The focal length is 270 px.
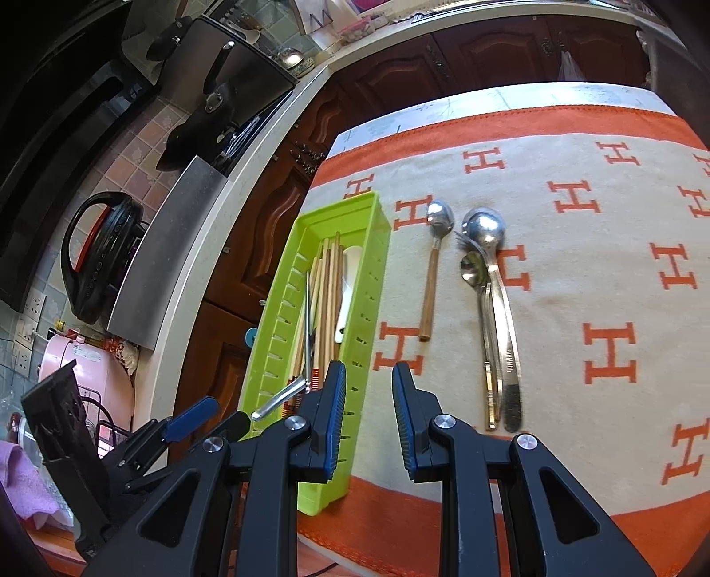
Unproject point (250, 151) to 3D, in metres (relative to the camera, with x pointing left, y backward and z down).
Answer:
(0.251, -0.475, -0.328)

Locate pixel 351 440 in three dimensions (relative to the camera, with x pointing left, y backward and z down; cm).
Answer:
(1.3, -21.1, 11.6)

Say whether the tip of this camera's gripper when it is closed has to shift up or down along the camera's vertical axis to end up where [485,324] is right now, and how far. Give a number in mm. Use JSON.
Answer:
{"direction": "up", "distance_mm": 21}

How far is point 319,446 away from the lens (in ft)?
0.236

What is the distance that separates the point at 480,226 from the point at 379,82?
82.0 cm

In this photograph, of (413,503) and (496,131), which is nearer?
(413,503)

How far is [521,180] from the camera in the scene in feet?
0.758

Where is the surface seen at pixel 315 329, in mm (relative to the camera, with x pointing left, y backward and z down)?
(55, -284, 26)

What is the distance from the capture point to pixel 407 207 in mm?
299

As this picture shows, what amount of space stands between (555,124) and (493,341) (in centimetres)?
30.2

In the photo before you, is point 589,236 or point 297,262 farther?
point 297,262

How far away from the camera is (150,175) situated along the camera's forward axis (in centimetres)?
66.3

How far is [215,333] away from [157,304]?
115 mm

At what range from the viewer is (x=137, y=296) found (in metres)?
0.312

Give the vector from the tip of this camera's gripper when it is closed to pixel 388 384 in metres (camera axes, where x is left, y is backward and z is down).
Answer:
(-0.017, -0.097, 0.032)

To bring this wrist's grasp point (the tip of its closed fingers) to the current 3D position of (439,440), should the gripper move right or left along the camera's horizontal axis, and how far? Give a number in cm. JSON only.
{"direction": "right", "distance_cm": 2.1}

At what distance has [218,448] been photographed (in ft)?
0.210

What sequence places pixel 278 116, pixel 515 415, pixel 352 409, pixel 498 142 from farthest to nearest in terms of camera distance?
1. pixel 278 116
2. pixel 498 142
3. pixel 352 409
4. pixel 515 415

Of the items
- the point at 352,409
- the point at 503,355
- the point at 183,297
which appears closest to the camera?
the point at 503,355

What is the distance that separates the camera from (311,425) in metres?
0.079

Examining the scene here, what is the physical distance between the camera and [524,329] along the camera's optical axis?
18.3cm

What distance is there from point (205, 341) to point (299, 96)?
627mm

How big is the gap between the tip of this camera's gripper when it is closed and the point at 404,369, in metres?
0.022

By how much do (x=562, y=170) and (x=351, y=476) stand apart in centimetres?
36.7

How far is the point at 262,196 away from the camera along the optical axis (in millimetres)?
492

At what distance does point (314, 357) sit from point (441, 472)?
205 mm

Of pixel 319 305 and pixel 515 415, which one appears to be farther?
pixel 319 305
